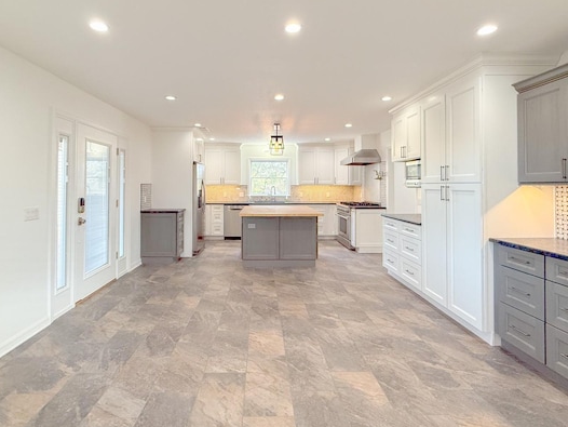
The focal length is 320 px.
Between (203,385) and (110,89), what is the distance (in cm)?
337

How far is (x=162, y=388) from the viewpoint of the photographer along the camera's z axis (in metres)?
2.19

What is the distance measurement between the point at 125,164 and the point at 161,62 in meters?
2.63

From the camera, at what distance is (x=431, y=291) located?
366cm

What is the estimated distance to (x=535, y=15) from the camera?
2106mm

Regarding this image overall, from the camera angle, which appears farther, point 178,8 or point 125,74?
point 125,74

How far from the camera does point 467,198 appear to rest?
2.98 metres

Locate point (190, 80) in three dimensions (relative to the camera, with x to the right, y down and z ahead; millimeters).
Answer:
(-993, -1418, 3438)

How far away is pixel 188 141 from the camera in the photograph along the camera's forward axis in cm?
611

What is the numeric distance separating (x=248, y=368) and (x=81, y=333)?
1729mm

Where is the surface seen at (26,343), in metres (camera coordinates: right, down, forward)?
(-2.22, 1.11, 2.88)

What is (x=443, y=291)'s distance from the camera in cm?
342

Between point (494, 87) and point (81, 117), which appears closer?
point (494, 87)

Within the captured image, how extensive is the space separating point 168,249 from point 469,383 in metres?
4.92

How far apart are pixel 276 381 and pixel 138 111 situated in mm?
4327

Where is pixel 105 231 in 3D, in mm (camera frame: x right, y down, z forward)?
(-2478, 249, 4564)

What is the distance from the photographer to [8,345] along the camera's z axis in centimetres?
273

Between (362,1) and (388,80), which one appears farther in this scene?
(388,80)

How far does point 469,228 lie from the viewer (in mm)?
2955

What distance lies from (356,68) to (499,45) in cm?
117

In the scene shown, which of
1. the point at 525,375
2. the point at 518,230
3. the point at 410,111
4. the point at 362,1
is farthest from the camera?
the point at 410,111

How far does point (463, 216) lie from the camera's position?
9.94 ft

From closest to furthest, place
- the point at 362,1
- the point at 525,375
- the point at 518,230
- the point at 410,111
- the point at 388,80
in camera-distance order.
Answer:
the point at 362,1
the point at 525,375
the point at 518,230
the point at 388,80
the point at 410,111
